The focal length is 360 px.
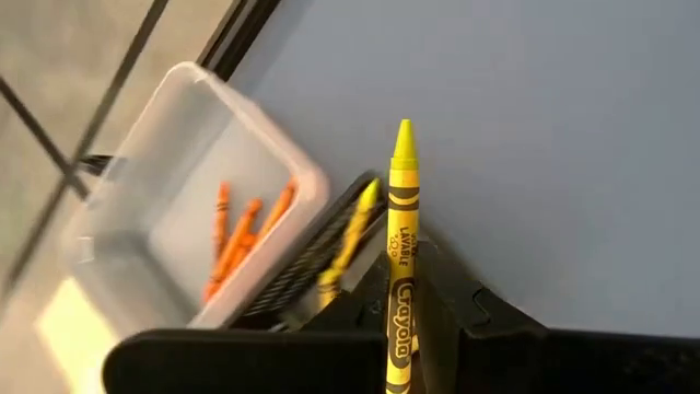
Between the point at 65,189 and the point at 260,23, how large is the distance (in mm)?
1924

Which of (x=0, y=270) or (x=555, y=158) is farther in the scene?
(x=0, y=270)

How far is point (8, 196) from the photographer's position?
1859 millimetres

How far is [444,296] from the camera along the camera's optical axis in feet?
0.233

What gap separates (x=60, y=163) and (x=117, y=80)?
537 millimetres

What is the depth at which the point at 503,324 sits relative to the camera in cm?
6.0

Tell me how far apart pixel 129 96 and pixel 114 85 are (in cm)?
11.2

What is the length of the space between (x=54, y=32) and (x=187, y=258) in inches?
81.73

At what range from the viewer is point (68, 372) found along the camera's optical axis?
1.213 feet

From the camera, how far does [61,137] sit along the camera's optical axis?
5.503 feet

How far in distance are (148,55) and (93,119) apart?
1.402 feet

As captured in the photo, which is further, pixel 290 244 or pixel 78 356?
pixel 78 356

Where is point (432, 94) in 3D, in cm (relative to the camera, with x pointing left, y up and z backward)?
(-5.2, 7.0, -23.3)

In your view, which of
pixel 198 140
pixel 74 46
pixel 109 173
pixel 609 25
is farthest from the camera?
pixel 74 46

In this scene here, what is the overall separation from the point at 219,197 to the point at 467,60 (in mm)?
211

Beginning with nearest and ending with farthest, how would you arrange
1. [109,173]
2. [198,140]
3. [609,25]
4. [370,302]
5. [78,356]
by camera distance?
[370,302]
[609,25]
[109,173]
[198,140]
[78,356]

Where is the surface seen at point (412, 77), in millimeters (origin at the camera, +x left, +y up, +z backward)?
(-40, 83, -237)

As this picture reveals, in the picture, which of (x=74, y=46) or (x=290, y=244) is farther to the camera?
(x=74, y=46)

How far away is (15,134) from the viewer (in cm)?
182.1

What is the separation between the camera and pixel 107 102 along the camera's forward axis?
1.553 metres

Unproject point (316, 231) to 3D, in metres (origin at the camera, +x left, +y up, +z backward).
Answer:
(0.021, -0.018, -0.205)

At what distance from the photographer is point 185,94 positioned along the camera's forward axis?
0.805 feet

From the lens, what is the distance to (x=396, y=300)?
3.61 inches
